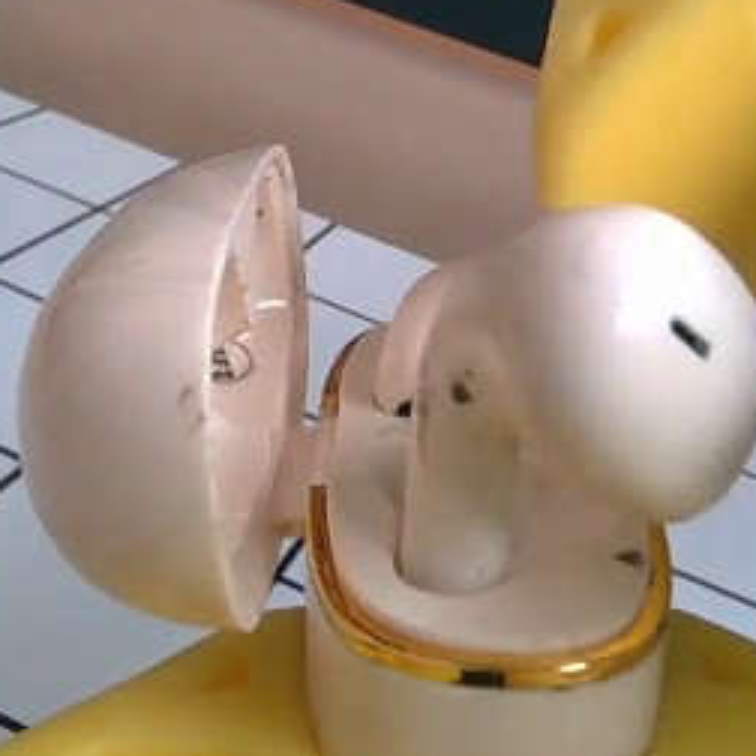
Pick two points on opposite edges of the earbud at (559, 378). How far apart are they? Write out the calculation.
Physical size ≈ 1.4 cm
Endpoints: (512, 242), (601, 500)
Apparent size = sqrt((601 - 512)^2 + (500 - 242)^2) = 273 px
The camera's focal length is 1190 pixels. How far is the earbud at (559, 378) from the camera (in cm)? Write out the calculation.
Distance = focal length * physical size / apparent size = 1190 * 1.4 / 273 = 6.1 cm
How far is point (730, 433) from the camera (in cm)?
6.0
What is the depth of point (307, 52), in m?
0.74
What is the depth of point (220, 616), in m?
0.08
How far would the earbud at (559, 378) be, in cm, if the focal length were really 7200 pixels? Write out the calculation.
Distance = focal length * physical size / apparent size = 7200 * 1.4 / 273 = 36.9 cm
